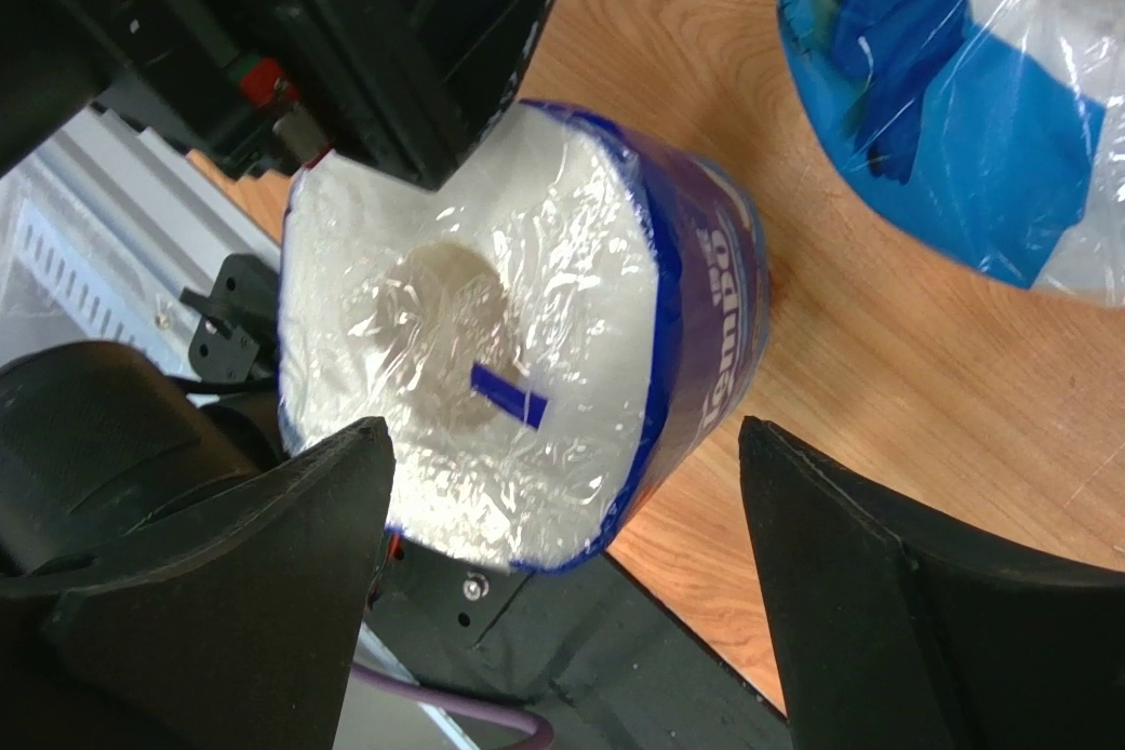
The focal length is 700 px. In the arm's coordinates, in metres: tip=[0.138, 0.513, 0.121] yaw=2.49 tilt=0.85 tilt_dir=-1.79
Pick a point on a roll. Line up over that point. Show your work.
Roll: pixel (533, 378)
Going straight down, the gripper lands at: (562, 438)
Error right in the image ≈ -0.002 m
Error up in the image ≈ 0.015 m
Image right, in the arm's axes = (cos(yaw), sin(yaw)) = (cos(2.49), sin(2.49)) = (-0.795, 0.606)
Image up, in the arm's axes = (-sin(yaw), cos(yaw)) = (-0.606, -0.795)
Move = error right × image right + error up × image up = -0.002 × (-0.795, 0.606) + 0.015 × (-0.606, -0.795) = (-0.007, -0.013) m
Goal = tip + move = (0.138, 0.513) + (-0.007, -0.013) = (0.131, 0.500) m
Length of the move = √((-0.007)² + (-0.013)²) = 0.015 m
Lined up to begin with (within 0.02 m)? 0.015 < 0.02, so yes
